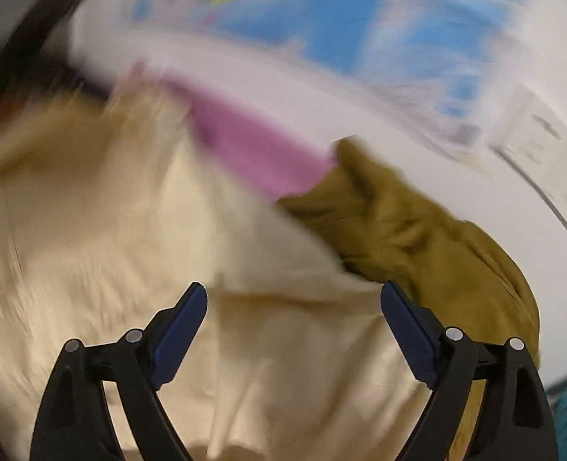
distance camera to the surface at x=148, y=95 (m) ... 0.348
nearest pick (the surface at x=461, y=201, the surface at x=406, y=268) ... surface at x=406, y=268
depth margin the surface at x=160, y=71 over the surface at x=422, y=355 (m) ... 0.321
